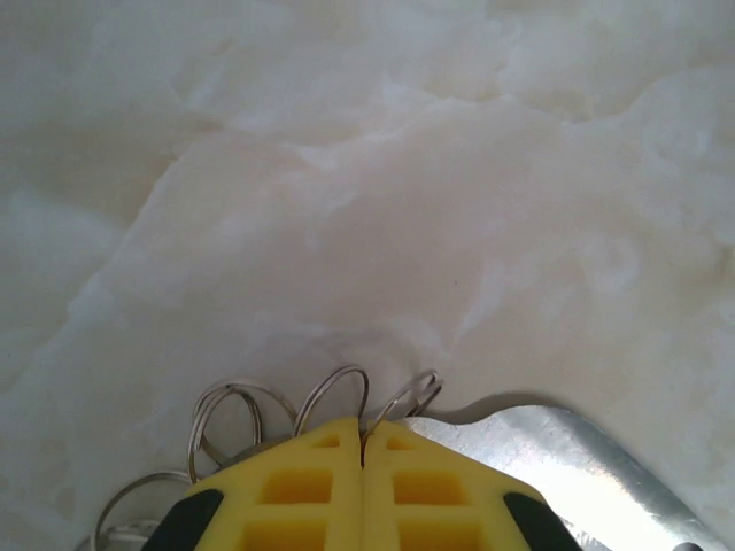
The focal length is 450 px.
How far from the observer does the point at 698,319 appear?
0.109 m

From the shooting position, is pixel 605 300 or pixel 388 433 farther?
pixel 605 300

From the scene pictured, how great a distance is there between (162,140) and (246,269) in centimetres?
3.6

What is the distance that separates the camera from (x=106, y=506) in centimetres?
9.5

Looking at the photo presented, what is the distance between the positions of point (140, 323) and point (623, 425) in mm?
113

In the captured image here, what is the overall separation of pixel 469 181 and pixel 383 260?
28mm

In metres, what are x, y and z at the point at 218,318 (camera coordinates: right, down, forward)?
(-0.031, 0.009, 0.101)

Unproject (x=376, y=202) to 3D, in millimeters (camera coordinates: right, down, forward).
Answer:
(4, -18, 106)

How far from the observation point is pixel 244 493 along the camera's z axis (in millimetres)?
64

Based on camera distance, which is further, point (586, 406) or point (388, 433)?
point (586, 406)

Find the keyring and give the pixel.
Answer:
[580, 465]

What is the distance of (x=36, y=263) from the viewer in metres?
0.099

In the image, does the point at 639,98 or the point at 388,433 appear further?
the point at 639,98

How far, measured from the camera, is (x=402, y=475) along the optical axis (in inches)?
2.82

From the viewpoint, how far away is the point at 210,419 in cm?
9.9

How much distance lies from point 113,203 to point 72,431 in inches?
1.98

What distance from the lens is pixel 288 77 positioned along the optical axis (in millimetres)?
107

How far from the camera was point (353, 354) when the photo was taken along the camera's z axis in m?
0.102
